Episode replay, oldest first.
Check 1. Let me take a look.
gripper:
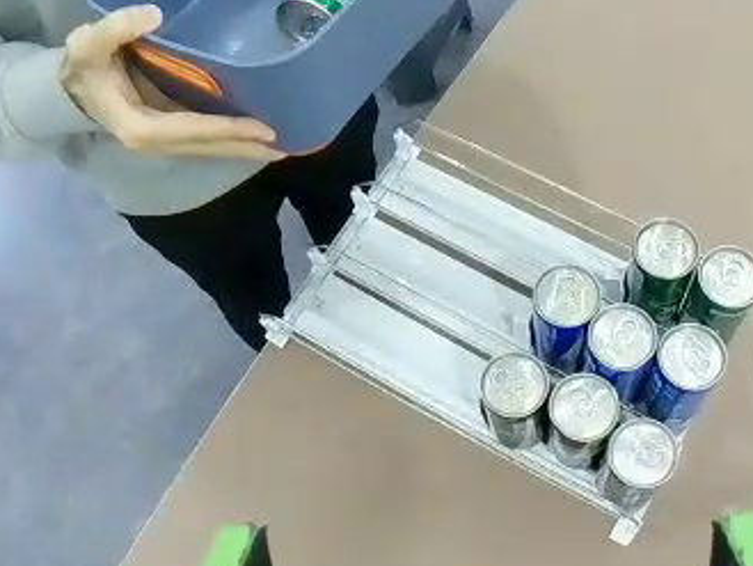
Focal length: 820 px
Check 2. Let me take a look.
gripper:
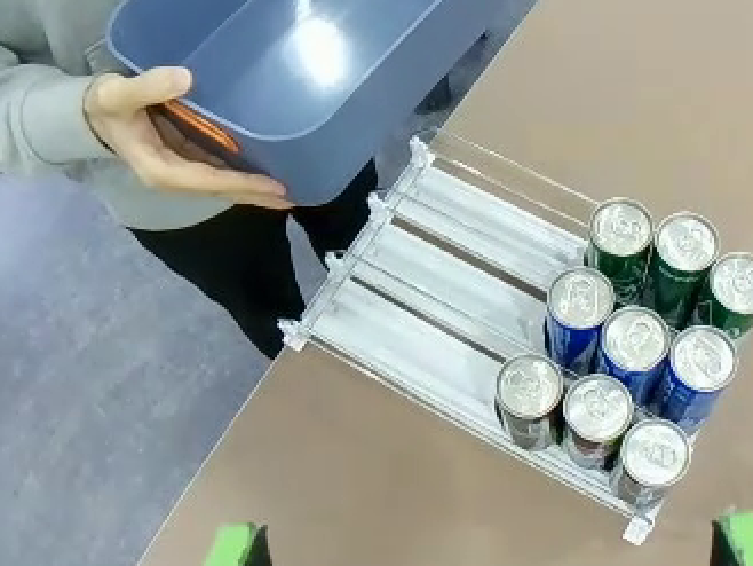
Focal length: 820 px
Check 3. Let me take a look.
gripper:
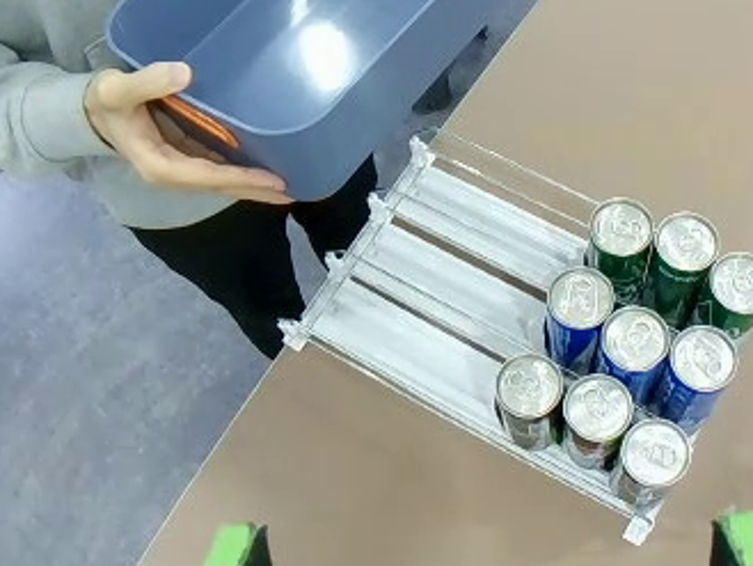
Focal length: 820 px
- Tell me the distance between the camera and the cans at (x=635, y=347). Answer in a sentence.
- The distance between the lens and the cans at (x=635, y=347) is 24 inches.
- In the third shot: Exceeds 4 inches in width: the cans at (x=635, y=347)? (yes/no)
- No.
